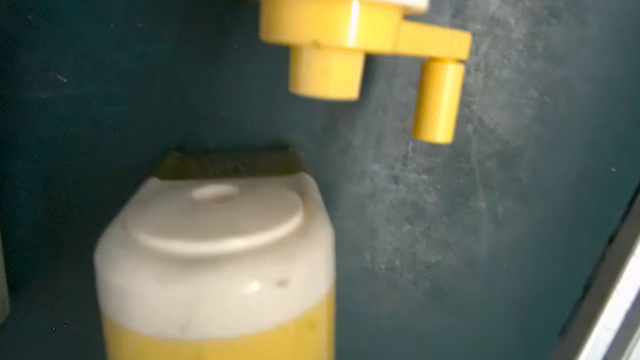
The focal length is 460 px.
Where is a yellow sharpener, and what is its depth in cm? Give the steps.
Location: (332, 31)
Edges: (345, 99), (381, 3)
Span in pixels = √((381 − 345)² + (99 − 3)²) = 103 px
True span ≈ 1.8 cm
Depth = focal length × true span / span in pixels = 460 × 1.8 / 103 = 8.0 cm
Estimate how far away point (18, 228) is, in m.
0.155
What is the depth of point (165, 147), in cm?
15.3
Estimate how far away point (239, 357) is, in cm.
7.6
